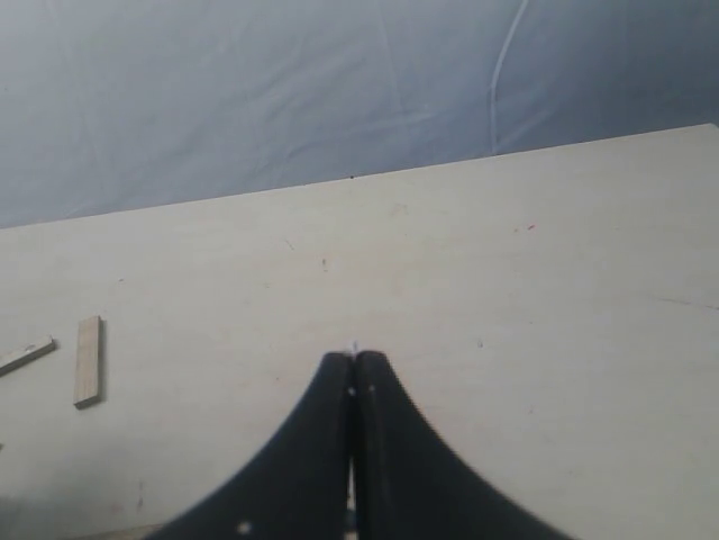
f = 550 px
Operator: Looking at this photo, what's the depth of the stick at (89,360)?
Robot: Approximately 46.3cm.
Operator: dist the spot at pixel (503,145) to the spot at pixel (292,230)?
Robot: Approximately 40.3cm.
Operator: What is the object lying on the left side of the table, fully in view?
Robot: It is a small, flat, light brown strip that looks like wood.
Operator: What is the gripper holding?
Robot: Nothing
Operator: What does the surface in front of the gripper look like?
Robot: It is a pale, cream-coloured tabletop with some small marks and scratches.
